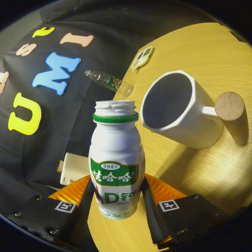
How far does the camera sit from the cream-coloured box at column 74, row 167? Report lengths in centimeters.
40.8 centimeters
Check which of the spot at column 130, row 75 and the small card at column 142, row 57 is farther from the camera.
the spot at column 130, row 75
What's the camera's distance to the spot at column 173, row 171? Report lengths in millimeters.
148 millimeters
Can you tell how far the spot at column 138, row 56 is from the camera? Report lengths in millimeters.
542 millimeters
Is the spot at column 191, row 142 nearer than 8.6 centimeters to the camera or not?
no
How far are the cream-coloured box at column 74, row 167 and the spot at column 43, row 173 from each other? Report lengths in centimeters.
54.7 centimeters
